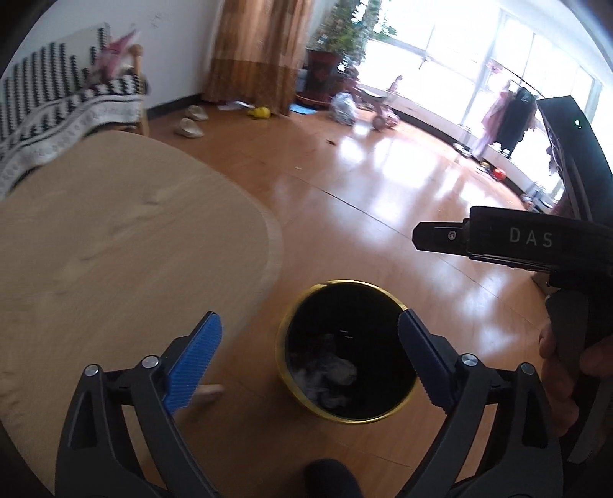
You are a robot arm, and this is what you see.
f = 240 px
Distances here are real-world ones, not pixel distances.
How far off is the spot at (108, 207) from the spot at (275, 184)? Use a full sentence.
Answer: The segment joining the spot at (275, 184) and the spot at (108, 207) has a length of 877 mm.
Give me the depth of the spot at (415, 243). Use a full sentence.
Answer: From the lens, the spot at (415, 243) is about 150 mm away.
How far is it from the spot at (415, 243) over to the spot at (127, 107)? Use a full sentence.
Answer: A string stretched from the spot at (415, 243) to the spot at (127, 107) would measure 1154 mm.
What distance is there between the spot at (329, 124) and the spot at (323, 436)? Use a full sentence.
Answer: The distance from the spot at (329, 124) to the spot at (323, 436) is 1955 mm.
